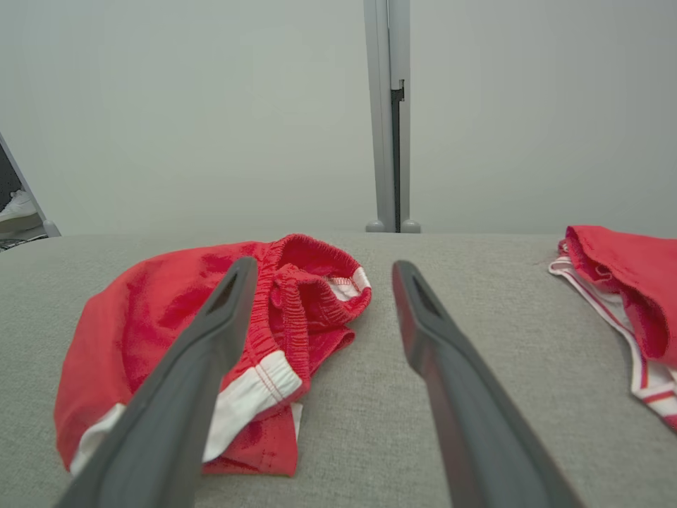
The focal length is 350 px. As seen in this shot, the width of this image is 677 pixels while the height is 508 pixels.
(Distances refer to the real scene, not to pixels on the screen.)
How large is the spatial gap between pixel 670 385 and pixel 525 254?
0.169m

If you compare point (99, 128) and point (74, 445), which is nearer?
point (74, 445)

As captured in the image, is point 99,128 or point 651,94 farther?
point 99,128

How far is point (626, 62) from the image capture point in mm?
477

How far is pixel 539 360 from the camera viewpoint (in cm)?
22.2

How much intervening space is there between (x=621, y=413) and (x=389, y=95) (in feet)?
1.770

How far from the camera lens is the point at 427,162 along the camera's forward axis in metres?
0.622

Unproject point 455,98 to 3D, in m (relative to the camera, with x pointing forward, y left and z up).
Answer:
(0.556, -0.189, 0.253)

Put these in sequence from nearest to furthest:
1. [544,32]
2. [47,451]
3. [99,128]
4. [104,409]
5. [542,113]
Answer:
[104,409]
[47,451]
[544,32]
[542,113]
[99,128]

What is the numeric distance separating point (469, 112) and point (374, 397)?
1.684 ft

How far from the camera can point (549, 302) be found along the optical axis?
27.0cm

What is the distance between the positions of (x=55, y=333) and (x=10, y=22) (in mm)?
806

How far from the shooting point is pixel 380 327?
26.0cm

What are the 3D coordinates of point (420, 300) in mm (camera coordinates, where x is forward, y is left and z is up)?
(89, -21, -12)

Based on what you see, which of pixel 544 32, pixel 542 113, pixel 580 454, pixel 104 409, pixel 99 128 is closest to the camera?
pixel 104 409

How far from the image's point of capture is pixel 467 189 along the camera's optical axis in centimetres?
62.9

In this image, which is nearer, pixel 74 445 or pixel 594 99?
pixel 74 445

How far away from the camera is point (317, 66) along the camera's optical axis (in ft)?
1.893

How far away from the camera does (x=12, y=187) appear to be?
1641mm

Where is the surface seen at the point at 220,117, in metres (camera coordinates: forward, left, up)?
(0.666, 0.235, 0.272)

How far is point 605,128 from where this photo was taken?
0.526 meters

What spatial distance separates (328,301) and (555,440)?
145 mm

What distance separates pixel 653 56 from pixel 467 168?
286 mm
